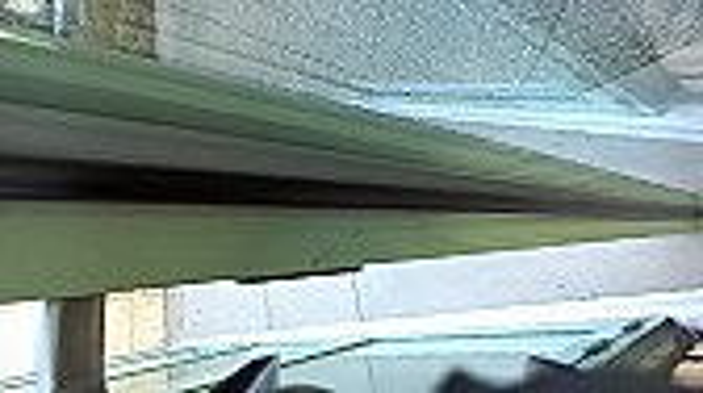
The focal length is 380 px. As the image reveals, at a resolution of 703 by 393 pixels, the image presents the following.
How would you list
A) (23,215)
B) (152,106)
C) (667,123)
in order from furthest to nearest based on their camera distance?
(667,123) → (152,106) → (23,215)

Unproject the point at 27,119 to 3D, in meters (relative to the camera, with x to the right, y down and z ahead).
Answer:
(-0.097, -0.023, 0.114)

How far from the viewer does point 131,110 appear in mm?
135

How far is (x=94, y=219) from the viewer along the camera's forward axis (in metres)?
0.12

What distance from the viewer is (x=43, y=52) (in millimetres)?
120

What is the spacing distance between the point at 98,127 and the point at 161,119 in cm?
2.1

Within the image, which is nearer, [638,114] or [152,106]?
[152,106]

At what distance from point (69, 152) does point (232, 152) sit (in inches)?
2.09

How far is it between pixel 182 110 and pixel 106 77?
0.085ft

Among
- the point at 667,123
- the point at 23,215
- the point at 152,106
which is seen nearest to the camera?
the point at 23,215

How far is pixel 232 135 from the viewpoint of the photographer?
0.16 metres

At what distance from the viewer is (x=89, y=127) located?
0.12m

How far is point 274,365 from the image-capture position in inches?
5.49

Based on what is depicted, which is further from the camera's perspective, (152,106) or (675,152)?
(675,152)

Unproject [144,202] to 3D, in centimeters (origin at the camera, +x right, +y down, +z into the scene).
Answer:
(-7.1, 0.2, 13.1)

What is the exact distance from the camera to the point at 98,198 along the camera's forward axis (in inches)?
4.84

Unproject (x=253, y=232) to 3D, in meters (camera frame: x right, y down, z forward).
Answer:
(-0.039, 0.014, 0.153)

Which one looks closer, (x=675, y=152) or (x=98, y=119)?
(x=98, y=119)

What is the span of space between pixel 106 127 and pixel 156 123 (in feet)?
0.06

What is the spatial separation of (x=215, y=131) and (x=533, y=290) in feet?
3.59

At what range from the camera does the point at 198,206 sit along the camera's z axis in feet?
0.46

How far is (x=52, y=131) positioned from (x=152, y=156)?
1.14 inches

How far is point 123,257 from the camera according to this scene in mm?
128
